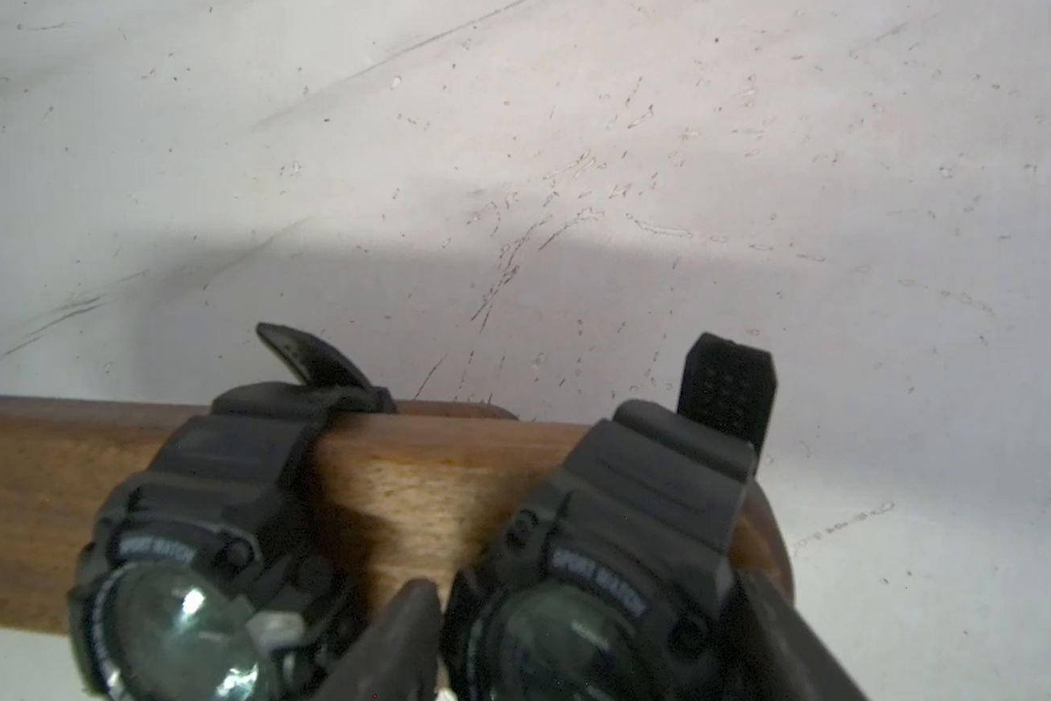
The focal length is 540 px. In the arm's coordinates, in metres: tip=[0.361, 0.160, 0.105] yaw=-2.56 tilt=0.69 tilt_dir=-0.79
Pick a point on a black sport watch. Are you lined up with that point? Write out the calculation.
Black sport watch: at (595, 626)
Where the gripper would land, going straight down: (584, 604)
Offset right in the image ≈ 0.004 m
Offset up in the image ≈ 0.002 m
Image right, in the arm's axes = (cos(yaw), sin(yaw)) = (cos(-2.56), sin(-2.56)) = (-0.836, -0.549)
Image up, in the arm's axes = (-sin(yaw), cos(yaw)) = (0.549, -0.836)
Move = offset right · image right + offset up · image up = 0.004 · (-0.836, -0.549) + 0.002 · (0.549, -0.836) = (-0.002, -0.004) m
New position = tip + move = (0.361, 0.160) + (-0.002, -0.004) = (0.359, 0.156) m
Distance to move = √((-0.002)² + (-0.004)²) = 0.004 m
Lined up (within 0.02 m)? 0.004 < 0.02, so yes
